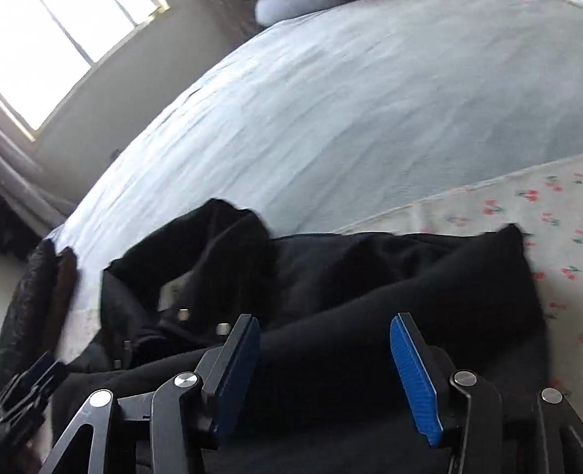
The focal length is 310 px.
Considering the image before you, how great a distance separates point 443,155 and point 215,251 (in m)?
0.22

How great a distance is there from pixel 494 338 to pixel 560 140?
198 mm

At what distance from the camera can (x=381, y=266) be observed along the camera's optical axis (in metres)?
0.21

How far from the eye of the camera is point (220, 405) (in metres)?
0.07

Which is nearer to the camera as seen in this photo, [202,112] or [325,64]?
[325,64]

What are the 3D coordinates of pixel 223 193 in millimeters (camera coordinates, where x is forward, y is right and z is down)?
(413, -94, -59)

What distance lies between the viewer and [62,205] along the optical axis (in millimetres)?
1659

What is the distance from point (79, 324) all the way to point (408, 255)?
0.59m

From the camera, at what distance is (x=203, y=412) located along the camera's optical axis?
6.8 centimetres

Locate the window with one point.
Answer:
(62,26)

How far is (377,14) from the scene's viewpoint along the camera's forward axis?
592mm

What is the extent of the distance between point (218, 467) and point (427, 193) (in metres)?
0.26

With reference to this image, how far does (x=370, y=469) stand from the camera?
126 mm

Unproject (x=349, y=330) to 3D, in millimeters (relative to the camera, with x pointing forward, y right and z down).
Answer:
(149, 29, 48)

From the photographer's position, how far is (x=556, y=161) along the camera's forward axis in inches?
7.01

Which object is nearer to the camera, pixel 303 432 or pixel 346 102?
pixel 303 432

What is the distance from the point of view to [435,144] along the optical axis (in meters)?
0.26

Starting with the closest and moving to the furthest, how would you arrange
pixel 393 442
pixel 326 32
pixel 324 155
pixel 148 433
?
pixel 148 433
pixel 393 442
pixel 324 155
pixel 326 32
